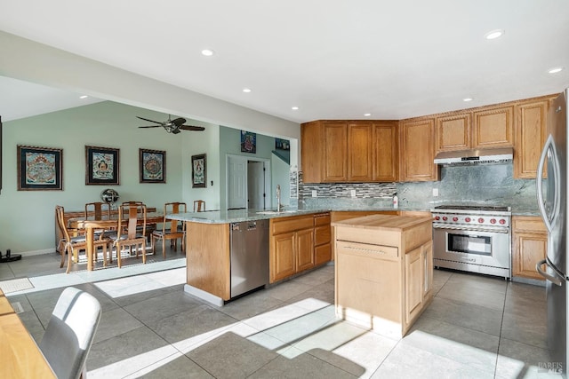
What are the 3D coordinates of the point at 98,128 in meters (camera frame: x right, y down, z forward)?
(-3.92, -1.29, 6.03)

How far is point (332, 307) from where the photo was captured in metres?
2.79

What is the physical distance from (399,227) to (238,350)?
1501mm

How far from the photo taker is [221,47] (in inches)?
92.2

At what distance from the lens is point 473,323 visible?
245 centimetres

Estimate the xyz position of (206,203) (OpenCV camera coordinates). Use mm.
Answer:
(-1956, 358, 7203)

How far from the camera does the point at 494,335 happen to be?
225 cm

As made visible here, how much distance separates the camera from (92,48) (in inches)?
93.0

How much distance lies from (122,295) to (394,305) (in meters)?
2.83

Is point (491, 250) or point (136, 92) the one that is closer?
point (136, 92)

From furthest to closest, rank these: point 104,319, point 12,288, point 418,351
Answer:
point 12,288 → point 104,319 → point 418,351

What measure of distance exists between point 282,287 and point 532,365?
7.43 ft

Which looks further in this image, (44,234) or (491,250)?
(44,234)

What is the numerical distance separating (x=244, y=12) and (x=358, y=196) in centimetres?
373

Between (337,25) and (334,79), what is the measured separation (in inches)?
39.7

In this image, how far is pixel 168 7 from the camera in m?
1.82

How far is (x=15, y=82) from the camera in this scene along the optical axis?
3238mm

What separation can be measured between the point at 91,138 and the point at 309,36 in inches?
222

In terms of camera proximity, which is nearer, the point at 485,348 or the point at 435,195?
the point at 485,348

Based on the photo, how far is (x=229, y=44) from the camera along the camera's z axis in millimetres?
2299

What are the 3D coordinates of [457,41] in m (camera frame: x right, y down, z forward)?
(1.35, -1.16, 2.23)

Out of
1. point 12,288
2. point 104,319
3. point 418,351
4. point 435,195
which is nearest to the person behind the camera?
point 418,351

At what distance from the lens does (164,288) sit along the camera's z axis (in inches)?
133
